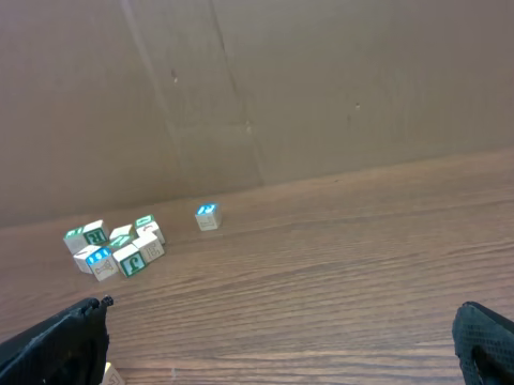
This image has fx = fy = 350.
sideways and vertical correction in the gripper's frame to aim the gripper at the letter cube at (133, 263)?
0.218 meters to the left, then 0.221 meters down
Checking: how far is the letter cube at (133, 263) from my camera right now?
about 0.482 meters
